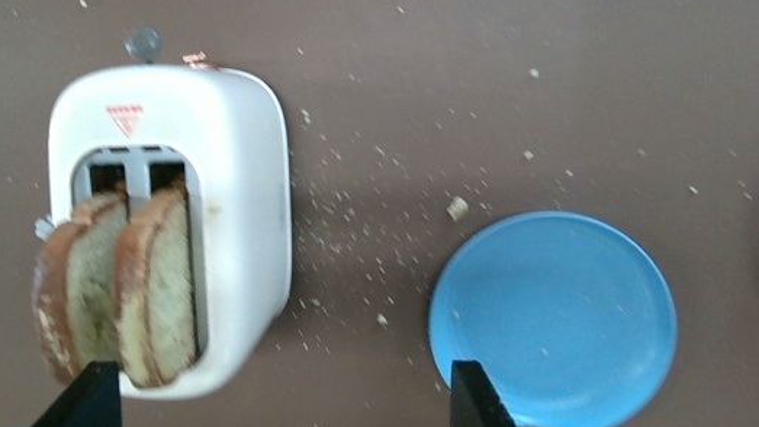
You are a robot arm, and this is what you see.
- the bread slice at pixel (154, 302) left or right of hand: left
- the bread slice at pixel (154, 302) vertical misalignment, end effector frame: 2.9 centimetres down
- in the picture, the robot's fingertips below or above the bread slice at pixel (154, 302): below
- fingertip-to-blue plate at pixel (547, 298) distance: 38.3 centimetres
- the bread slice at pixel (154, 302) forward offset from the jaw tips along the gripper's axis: 14.3 centimetres
